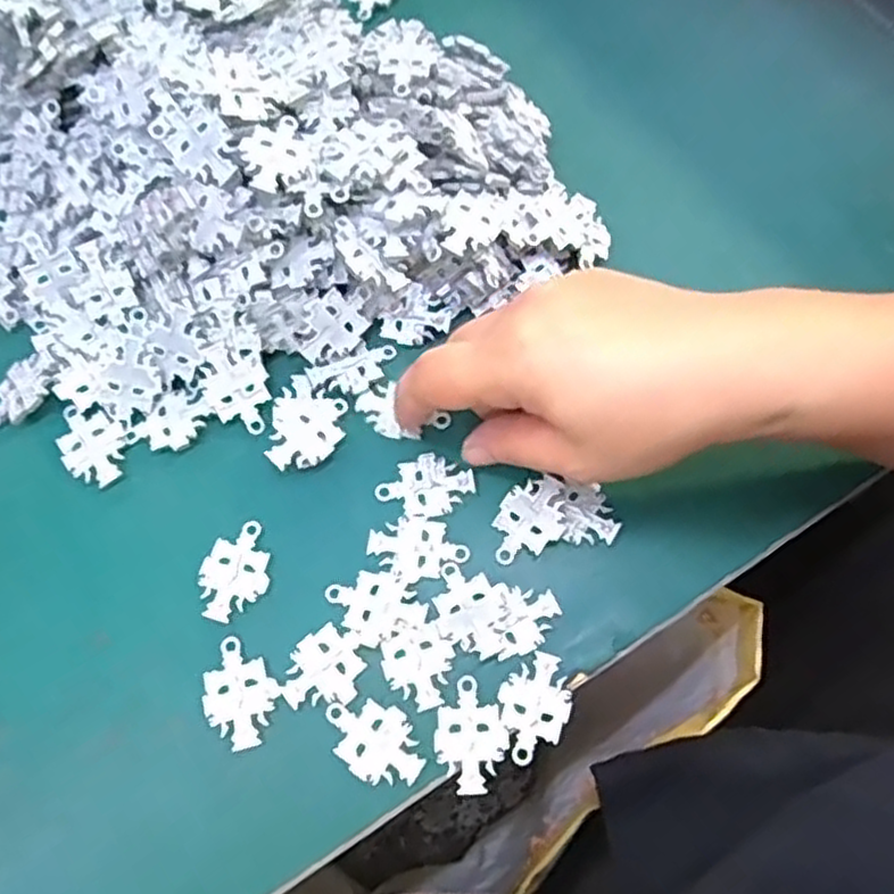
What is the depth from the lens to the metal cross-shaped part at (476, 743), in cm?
27.1
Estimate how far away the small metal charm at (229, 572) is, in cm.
29.1
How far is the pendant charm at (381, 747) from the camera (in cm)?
27.0
